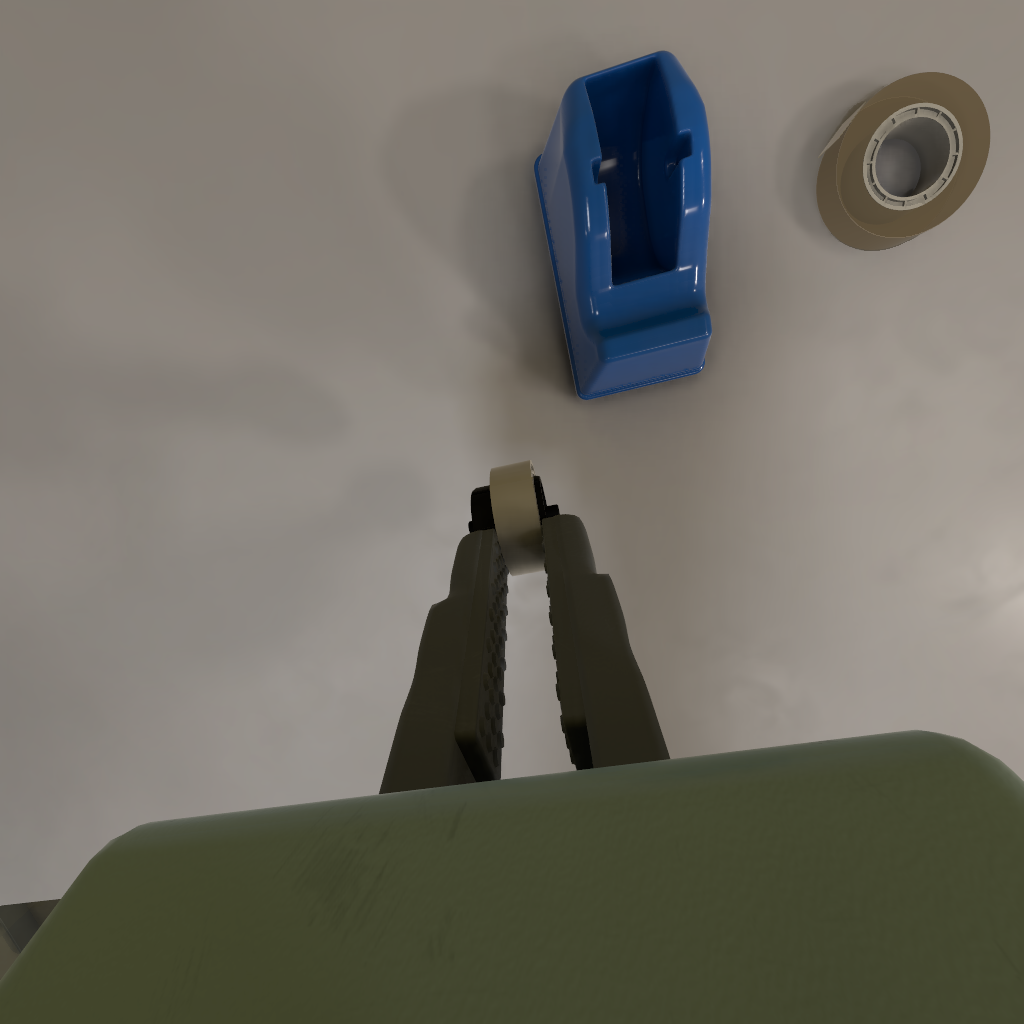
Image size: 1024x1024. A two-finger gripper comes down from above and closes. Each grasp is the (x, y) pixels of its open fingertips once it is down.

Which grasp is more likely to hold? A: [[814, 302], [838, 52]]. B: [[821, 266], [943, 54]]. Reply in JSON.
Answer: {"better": "B", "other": "slips"}

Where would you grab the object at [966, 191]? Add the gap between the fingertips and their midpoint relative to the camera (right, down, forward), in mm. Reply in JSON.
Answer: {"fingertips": [[846, 81], [930, 260]], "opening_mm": 76, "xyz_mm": [149, -133, 162]}

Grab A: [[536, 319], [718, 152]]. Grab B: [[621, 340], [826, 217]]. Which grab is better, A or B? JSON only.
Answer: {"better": "A", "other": "finger_hits_object"}

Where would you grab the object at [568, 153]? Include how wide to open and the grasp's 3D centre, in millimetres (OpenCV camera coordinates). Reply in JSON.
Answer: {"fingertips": [[536, 282], [719, 228]], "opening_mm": 70, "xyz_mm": [44, -99, 158]}

